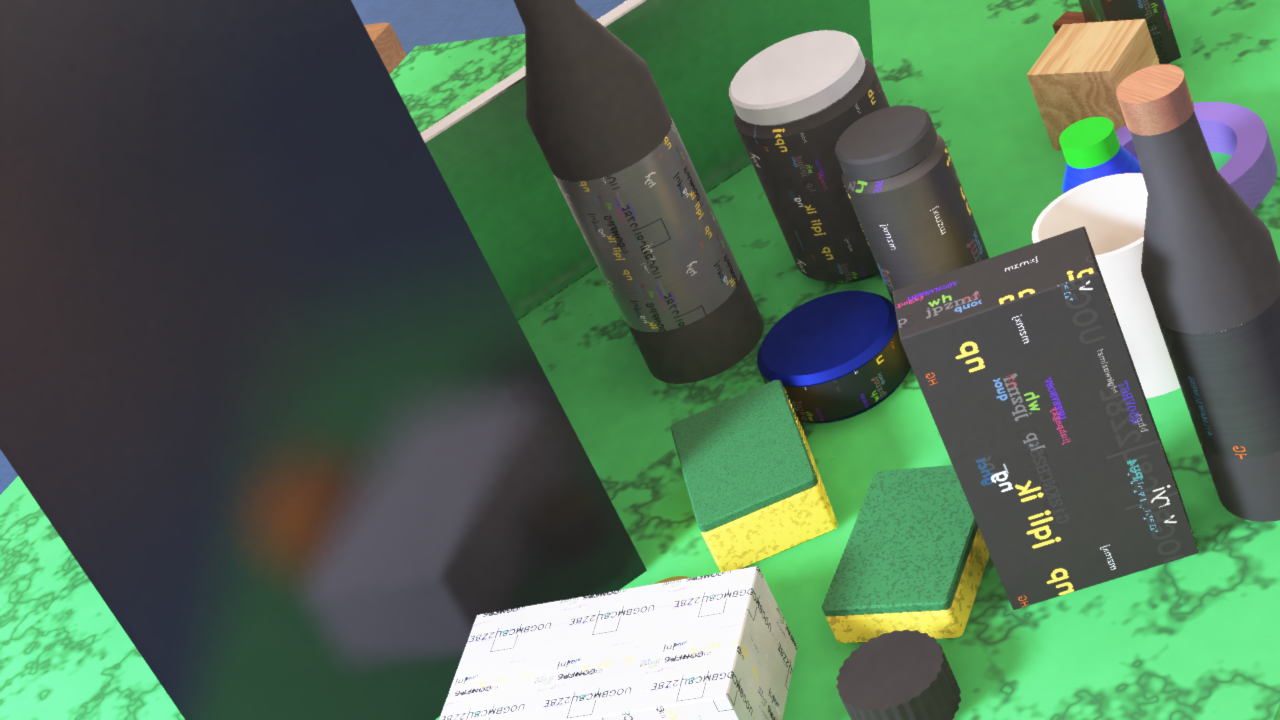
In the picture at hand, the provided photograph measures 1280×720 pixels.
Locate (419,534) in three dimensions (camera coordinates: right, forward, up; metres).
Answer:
(-0.113, 1.236, -0.090)

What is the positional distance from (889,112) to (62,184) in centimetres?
48.7

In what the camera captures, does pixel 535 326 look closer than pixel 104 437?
No

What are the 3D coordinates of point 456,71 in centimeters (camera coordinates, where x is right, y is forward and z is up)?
(-14.9, 195.5, 23.4)

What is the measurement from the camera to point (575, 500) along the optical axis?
1274 mm

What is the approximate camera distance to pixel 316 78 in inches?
44.45

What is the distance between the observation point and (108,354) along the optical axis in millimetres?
1126

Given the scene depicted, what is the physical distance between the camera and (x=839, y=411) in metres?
1.343

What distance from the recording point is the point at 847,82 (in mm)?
1398

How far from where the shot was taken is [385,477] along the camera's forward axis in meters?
1.216

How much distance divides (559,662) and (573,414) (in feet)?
1.015

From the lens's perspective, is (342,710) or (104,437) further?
(342,710)

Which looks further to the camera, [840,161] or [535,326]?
[535,326]

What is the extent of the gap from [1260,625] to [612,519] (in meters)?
0.357

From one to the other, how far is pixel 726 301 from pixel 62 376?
0.444m

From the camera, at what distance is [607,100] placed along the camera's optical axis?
134.4 centimetres

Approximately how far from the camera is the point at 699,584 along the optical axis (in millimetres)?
1186
